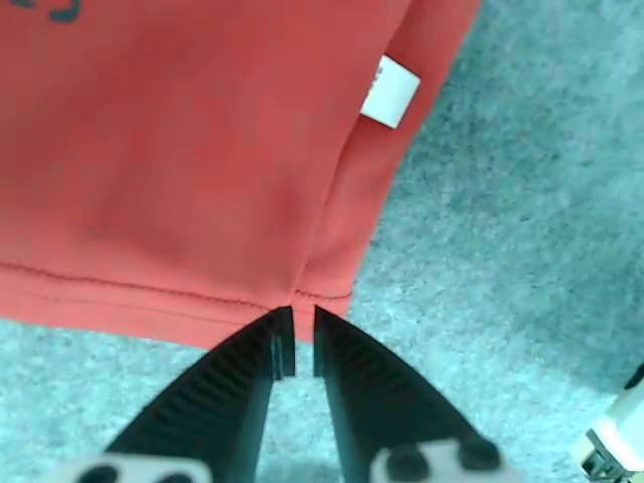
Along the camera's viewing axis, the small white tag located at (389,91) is 12.5 cm out.
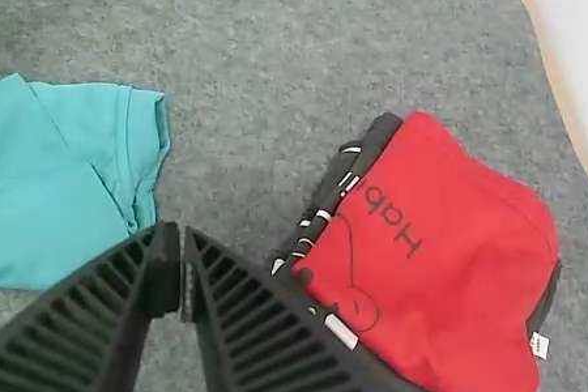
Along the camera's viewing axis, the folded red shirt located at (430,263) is 36.3 cm out.
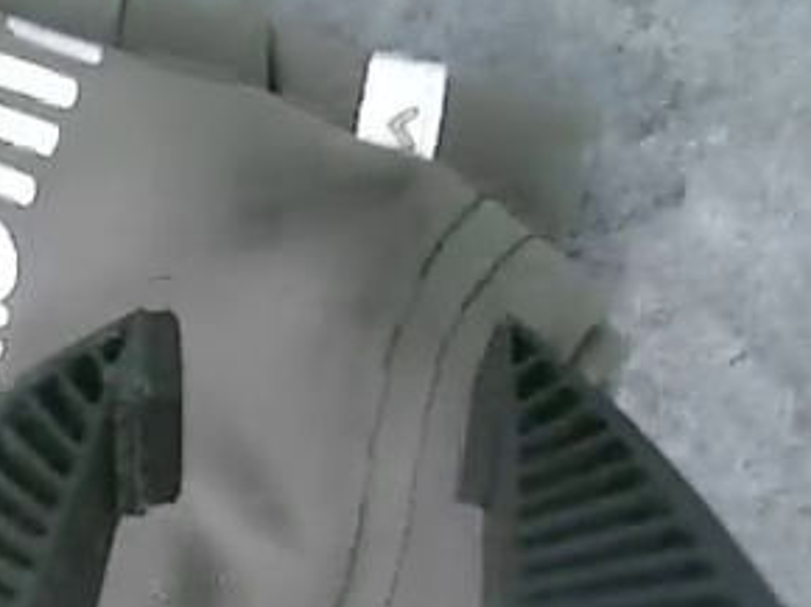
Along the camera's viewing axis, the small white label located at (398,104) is 16.0 cm out.
